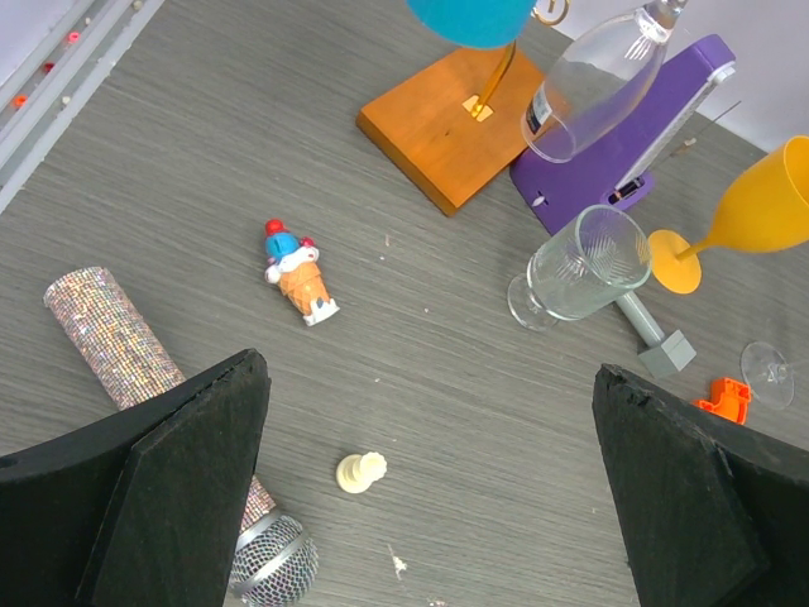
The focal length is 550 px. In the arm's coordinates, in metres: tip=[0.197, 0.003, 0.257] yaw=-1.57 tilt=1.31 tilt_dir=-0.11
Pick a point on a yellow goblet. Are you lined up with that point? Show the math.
Yellow goblet: at (789, 201)
Spot straight below the gripper: (296, 474)
Error right in the image ≈ 0.335 m
Error up in the image ≈ 0.203 m
Image right, in the arm's axes = (cos(yaw), sin(yaw)) = (cos(-1.57), sin(-1.57)) = (0.001, -1.000)
Image up, in the arm's axes = (-sin(yaw), cos(yaw)) = (1.000, 0.001)
Move = error right × image right + error up × image up = 0.335 × (0.001, -1.000) + 0.203 × (1.000, 0.001) = (0.203, -0.335) m
Target = tip + move = (0.197, 0.003) + (0.203, -0.335) = (0.400, -0.332) m
Length of the move = √(0.203² + (-0.335)²) = 0.392 m
Lined up (within 0.02 m)? 0.392 ≥ 0.02, so no
